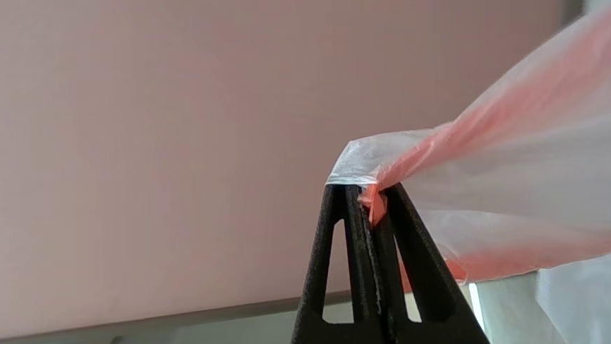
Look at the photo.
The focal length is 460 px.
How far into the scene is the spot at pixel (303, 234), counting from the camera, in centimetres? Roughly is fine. 73 cm
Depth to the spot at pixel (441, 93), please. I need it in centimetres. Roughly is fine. 74 cm
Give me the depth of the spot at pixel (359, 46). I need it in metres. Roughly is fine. 0.70 m
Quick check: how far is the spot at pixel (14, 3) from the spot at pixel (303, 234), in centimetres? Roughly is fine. 50 cm
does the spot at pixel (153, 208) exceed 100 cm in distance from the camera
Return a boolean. false
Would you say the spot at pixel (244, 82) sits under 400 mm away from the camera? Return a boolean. false
